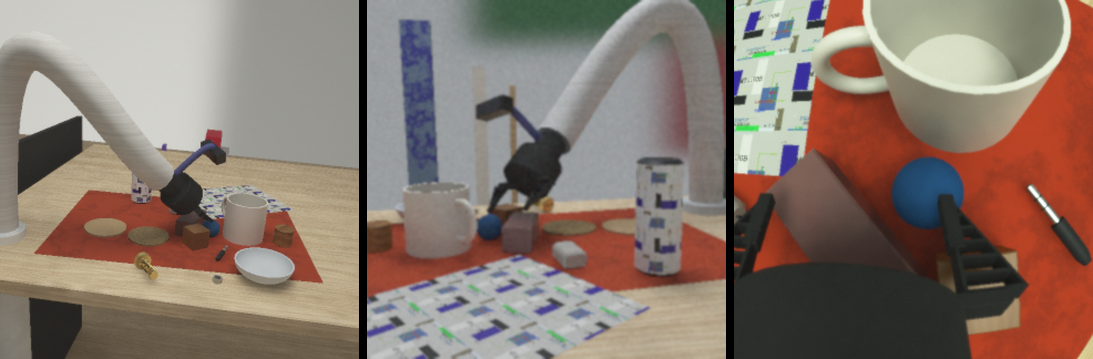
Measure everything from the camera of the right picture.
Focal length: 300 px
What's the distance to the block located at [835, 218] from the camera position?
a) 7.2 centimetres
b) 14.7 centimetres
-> b
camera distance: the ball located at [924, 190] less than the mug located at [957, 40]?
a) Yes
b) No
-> a
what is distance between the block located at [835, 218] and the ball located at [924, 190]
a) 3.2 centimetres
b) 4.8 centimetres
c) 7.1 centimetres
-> b
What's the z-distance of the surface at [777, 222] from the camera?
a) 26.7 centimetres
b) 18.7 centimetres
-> b
